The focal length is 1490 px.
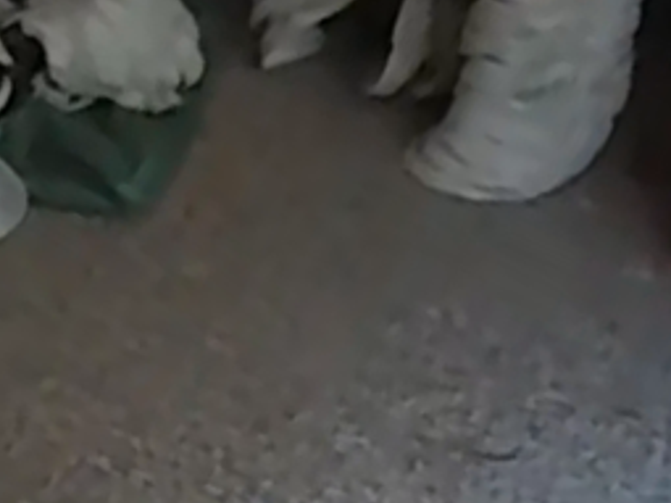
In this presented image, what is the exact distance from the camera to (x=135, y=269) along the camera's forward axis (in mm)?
1412

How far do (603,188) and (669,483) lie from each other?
1.579ft

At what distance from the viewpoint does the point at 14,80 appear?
5.187 feet

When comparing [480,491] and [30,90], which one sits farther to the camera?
[30,90]

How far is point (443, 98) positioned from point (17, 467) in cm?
77.2

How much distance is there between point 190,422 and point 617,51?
27.68 inches

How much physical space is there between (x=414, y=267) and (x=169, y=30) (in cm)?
43.7

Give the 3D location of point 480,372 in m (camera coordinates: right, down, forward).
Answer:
(0.131, 0.111, 1.395)

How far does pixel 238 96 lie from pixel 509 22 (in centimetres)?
32.3

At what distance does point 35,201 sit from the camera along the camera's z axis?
145.5 cm

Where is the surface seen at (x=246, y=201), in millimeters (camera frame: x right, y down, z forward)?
(-93, -52, 1547)

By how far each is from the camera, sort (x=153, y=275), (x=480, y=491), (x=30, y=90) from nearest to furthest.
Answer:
1. (x=480, y=491)
2. (x=153, y=275)
3. (x=30, y=90)

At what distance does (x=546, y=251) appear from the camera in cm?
157.8

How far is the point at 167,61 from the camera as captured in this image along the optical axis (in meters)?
1.700

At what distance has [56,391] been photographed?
4.158ft

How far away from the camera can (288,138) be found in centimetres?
169.9

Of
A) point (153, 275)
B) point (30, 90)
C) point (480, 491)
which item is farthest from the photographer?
point (30, 90)

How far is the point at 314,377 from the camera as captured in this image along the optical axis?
133.8cm

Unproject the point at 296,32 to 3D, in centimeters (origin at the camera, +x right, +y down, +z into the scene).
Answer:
(-4.8, -26.4, 181.7)

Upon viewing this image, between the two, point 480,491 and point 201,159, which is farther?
point 201,159

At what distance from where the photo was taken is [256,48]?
6.057 feet

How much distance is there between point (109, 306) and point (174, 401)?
0.134 meters
